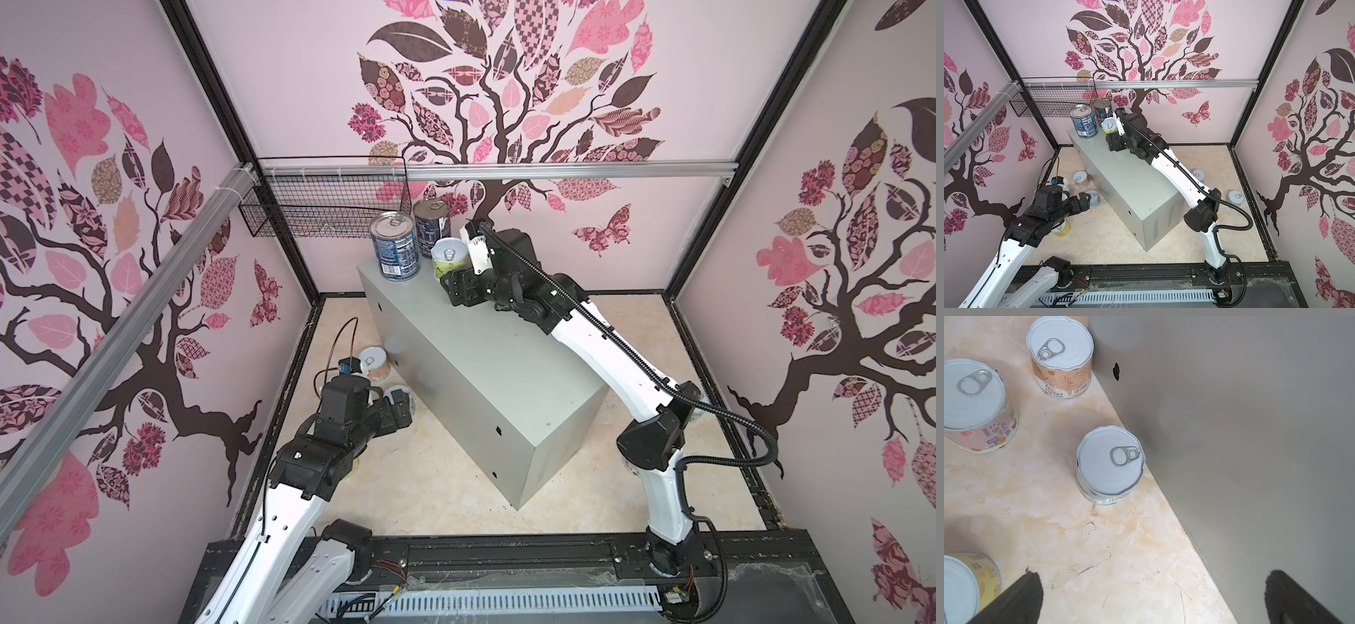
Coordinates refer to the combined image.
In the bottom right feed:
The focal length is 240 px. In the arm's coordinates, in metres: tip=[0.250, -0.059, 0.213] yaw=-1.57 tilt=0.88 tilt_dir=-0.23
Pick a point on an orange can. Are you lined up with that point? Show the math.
Orange can: pixel (1061, 349)
Spot straight below the gripper: (1103, 566)
Gap right in the image ≈ -0.069 m
Gap up in the image ≈ 0.222 m
Image right, in the arm's axes = (cos(yaw), sin(yaw)) = (cos(-1.57), sin(-1.57)) = (0.001, -1.000)
Image up, in the arm's axes = (-sin(yaw), cos(yaw)) = (1.000, 0.001)
Move = gap right × image right + gap up × image up = -0.069 × (0.001, -1.000) + 0.222 × (1.000, 0.001) = (0.222, 0.069) m
New position = tip + move = (0.250, -0.059) + (0.222, 0.069) = (0.472, 0.010) m
Length of the move = √(0.222² + 0.069²) = 0.232 m
Lined up (within 0.02 m)? 0.232 ≥ 0.02, so no
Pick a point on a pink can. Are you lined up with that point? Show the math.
Pink can: pixel (962, 397)
Spot straight below the gripper: (1103, 566)
Gap right in the image ≈ -0.151 m
Gap up in the image ≈ 0.147 m
Image right, in the arm's axes = (cos(yaw), sin(yaw)) = (cos(-1.57), sin(-1.57)) = (0.001, -1.000)
Image up, in the arm's axes = (-sin(yaw), cos(yaw)) = (1.000, 0.001)
Move = gap right × image right + gap up × image up = -0.151 × (0.001, -1.000) + 0.147 × (1.000, 0.001) = (0.147, 0.151) m
New position = tip + move = (0.250, -0.059) + (0.147, 0.151) = (0.397, 0.092) m
Length of the move = √(0.147² + 0.151²) = 0.211 m
Lined up (within 0.02 m)? 0.211 ≥ 0.02, so no
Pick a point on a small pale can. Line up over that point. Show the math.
Small pale can: pixel (1109, 458)
Spot straight below the gripper: (1103, 566)
Gap right in the image ≈ -0.005 m (as if seen from straight overhead; perspective puts the point's pixel right of the landing spot)
Gap up in the image ≈ 0.101 m
Image right, in the arm's axes = (cos(yaw), sin(yaw)) = (cos(-1.57), sin(-1.57)) = (0.001, -1.000)
Image up, in the arm's axes = (-sin(yaw), cos(yaw)) = (1.000, 0.001)
Move = gap right × image right + gap up × image up = -0.005 × (0.001, -1.000) + 0.101 × (1.000, 0.001) = (0.101, 0.005) m
New position = tip + move = (0.250, -0.059) + (0.101, 0.005) = (0.351, -0.054) m
Length of the move = √(0.101² + 0.005²) = 0.101 m
Already lined up (within 0.02 m)? 0.101 ≥ 0.02, so no
